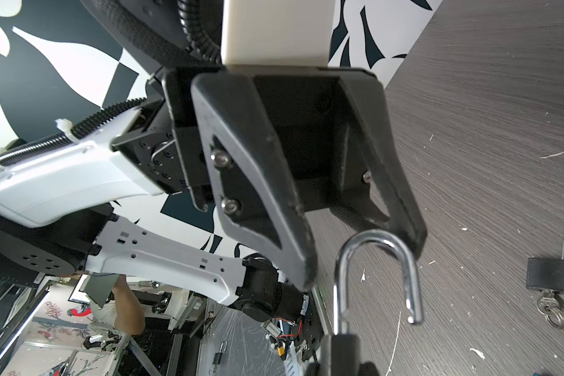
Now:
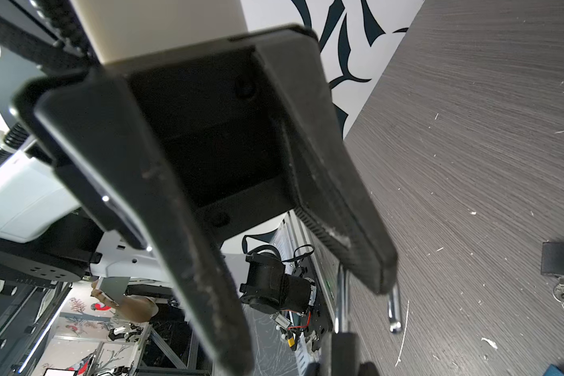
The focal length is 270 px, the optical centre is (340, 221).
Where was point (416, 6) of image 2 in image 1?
[415, 35]
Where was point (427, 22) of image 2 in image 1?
[424, 50]
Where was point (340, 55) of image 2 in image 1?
hidden
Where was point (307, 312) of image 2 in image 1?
[298, 321]
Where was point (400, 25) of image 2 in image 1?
[399, 51]
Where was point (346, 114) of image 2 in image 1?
hidden
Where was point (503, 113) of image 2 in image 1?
[493, 137]
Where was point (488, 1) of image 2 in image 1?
[481, 36]
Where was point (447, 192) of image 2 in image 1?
[440, 208]
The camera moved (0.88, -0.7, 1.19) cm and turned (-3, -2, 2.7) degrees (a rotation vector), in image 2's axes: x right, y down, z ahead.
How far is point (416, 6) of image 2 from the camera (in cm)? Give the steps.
In image 1: (415, 35)
Lens distortion: small, but non-square pixels can throw off triangulation
Depth by eye ≈ 61.8 cm
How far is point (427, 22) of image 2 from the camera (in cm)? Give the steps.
In image 1: (424, 50)
Lens distortion: small, but non-square pixels can throw off triangulation
Depth by eye ≈ 52.9 cm
